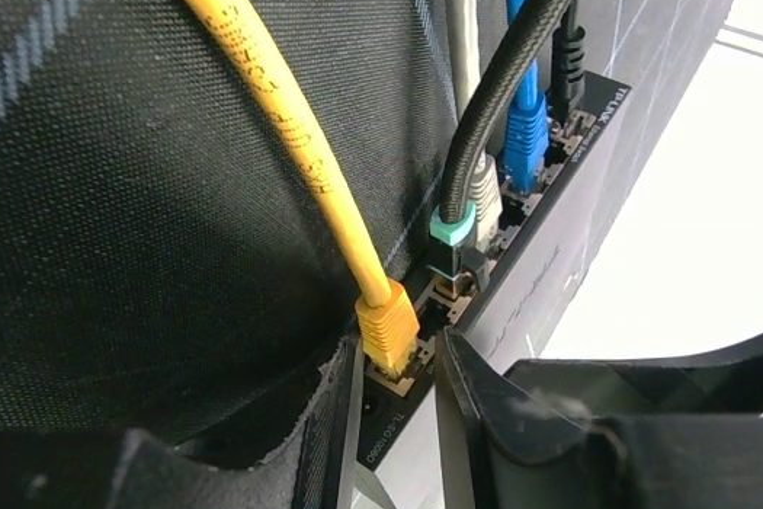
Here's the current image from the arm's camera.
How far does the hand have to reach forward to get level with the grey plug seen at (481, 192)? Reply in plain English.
The grey plug seen at (481, 192): 2.4 cm.

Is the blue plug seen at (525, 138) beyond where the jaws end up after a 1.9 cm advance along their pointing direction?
Yes

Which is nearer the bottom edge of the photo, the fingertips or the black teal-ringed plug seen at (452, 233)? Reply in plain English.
The fingertips are nearer the bottom of the photo than the black teal-ringed plug seen at (452, 233).

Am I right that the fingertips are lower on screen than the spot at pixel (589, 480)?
No.

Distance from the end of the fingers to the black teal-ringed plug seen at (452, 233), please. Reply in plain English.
My estimate: 3.3 cm.

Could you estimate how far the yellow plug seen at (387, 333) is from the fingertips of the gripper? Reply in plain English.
2.0 cm from the fingertips.

